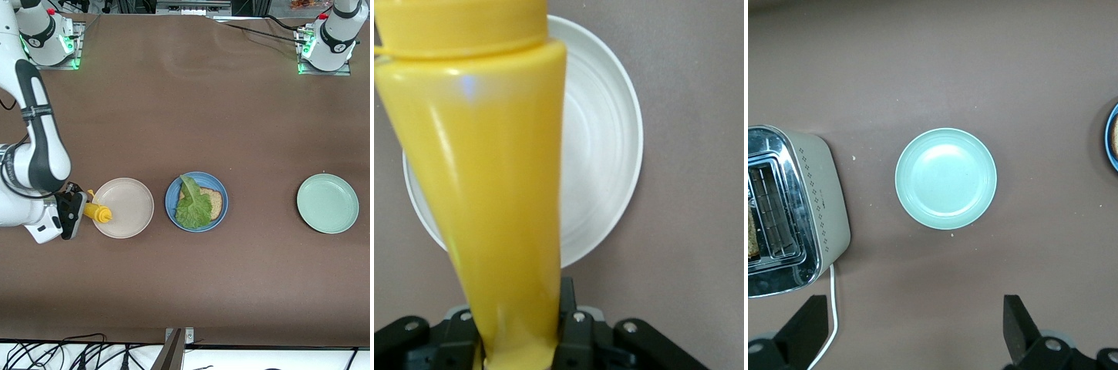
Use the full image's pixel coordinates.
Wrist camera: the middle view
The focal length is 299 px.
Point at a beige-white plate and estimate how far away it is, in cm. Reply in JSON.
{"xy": [607, 162], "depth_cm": 21.8}
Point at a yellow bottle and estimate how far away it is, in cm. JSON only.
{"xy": [496, 193], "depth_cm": 6.8}
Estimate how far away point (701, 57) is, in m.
0.211
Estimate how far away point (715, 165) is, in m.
0.205
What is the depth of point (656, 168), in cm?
21.7
